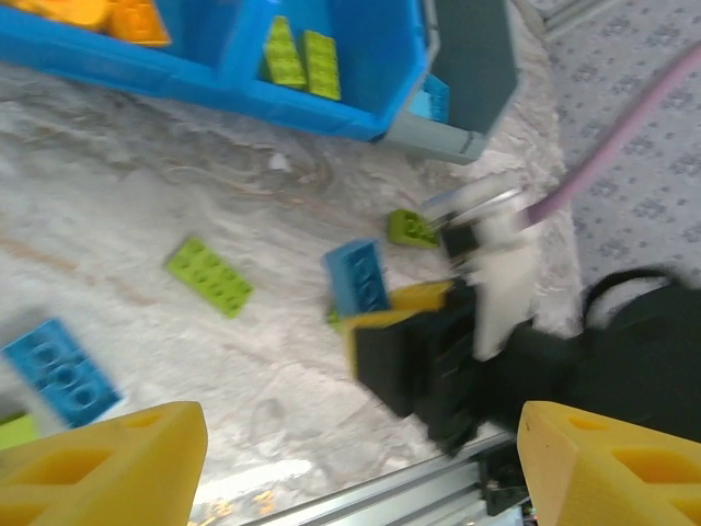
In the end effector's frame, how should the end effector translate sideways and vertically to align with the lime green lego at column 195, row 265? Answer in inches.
left by 4.8 in, down by 2.6 in

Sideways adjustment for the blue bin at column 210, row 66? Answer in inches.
left by 4.2 in

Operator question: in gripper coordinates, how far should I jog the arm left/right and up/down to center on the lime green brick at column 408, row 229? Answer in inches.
right by 1.9 in, down by 3.6 in

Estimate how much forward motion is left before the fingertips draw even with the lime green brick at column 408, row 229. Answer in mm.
353 mm

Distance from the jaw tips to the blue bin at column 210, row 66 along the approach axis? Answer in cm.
26.2 cm

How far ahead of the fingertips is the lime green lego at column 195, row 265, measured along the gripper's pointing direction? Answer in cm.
21.4 cm

